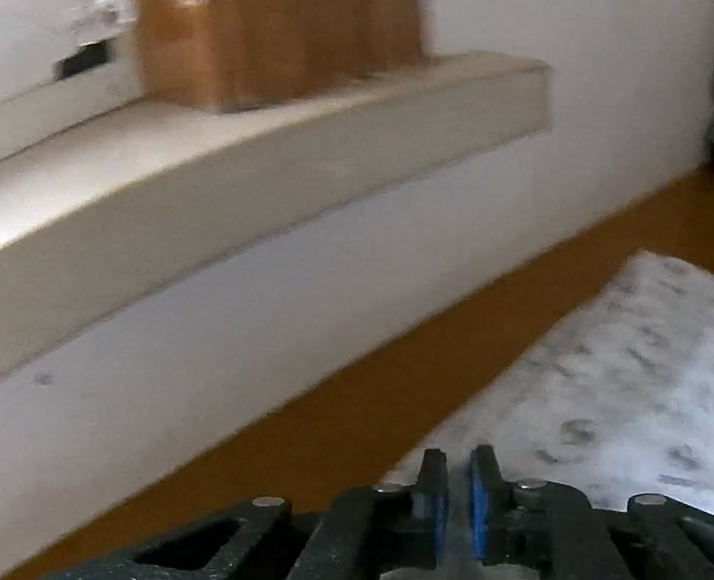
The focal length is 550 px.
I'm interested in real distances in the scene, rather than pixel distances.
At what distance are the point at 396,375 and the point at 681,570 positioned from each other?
0.174 metres

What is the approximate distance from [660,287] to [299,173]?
0.172 m

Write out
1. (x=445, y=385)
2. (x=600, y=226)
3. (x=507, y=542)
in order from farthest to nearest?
(x=600, y=226) → (x=445, y=385) → (x=507, y=542)

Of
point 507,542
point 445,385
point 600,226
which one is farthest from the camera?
point 600,226

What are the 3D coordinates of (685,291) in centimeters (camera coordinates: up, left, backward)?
(0.2, -14.5, -22.0)

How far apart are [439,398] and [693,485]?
109 mm

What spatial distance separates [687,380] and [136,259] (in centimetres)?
18.1

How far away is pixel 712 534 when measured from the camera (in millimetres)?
71

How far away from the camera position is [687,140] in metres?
0.355

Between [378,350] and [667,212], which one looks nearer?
[378,350]

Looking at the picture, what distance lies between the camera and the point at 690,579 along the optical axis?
5.8cm

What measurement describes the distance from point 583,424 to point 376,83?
128 millimetres

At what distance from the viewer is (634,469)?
0.147 meters

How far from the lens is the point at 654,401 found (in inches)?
6.69

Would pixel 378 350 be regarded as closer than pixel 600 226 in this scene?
Yes

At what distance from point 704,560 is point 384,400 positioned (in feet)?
0.542

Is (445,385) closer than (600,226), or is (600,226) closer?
(445,385)

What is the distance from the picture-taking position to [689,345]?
19.0 centimetres

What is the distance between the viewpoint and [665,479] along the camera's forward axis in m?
0.141

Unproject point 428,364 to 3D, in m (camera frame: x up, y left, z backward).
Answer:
(-0.032, -0.030, -0.237)

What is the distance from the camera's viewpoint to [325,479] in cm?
19.4

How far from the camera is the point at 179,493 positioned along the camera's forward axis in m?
0.190

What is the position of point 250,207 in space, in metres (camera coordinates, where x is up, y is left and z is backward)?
(0.021, 0.027, -0.142)
